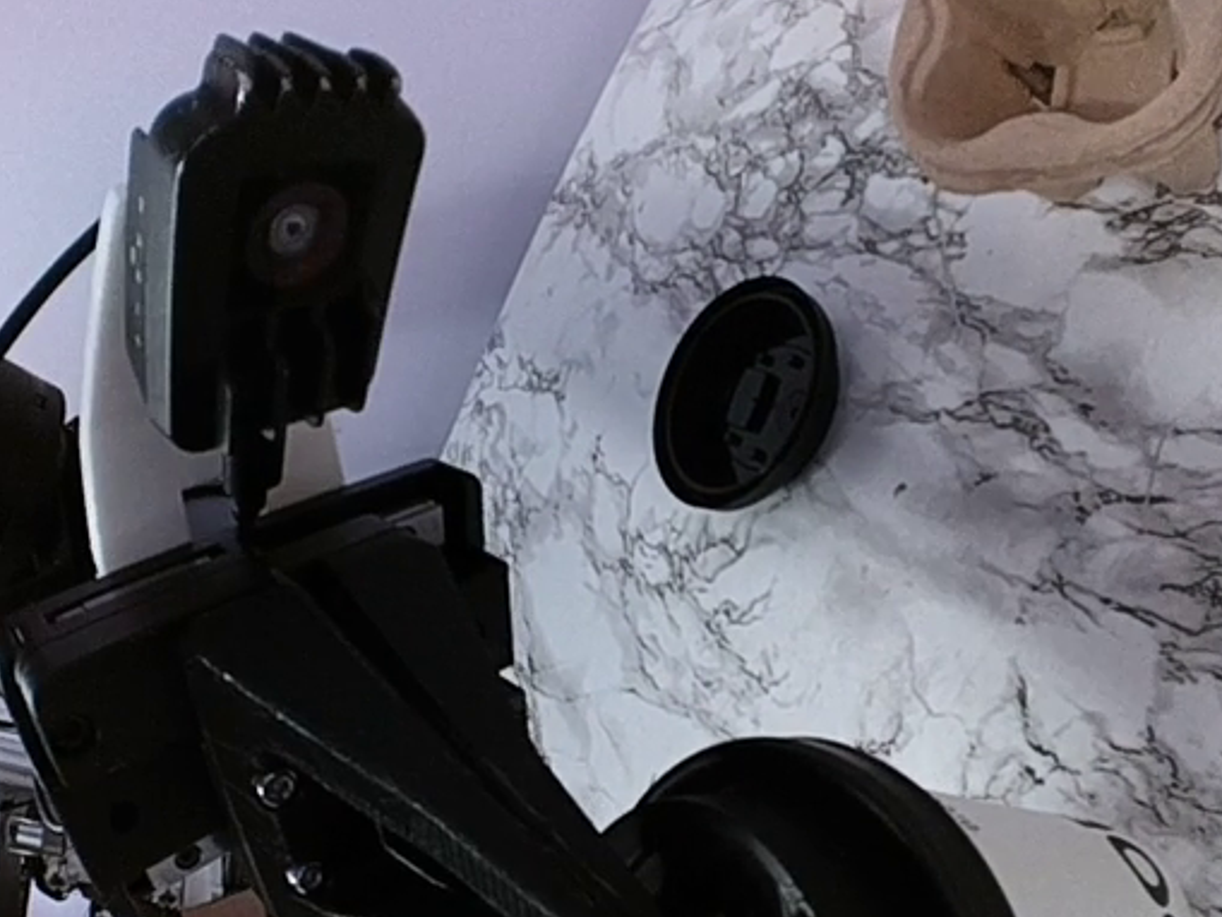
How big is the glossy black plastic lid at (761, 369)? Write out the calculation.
Physical size: about 8.7 cm
Edge pixels: (694, 506), (801, 291)
Size in the image = sqrt((801 - 694)^2 + (506 - 291)^2) = 240 px
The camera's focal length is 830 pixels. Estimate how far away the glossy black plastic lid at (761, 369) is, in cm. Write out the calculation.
Distance = focal length * physical size / size in the image = 830 * 8.7 / 240 = 30.1 cm
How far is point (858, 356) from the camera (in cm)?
28.1
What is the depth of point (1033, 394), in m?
0.218
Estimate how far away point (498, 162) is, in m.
0.597
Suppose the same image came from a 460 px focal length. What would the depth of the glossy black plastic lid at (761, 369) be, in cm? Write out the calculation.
Distance = focal length * physical size / size in the image = 460 * 8.7 / 240 = 16.7 cm
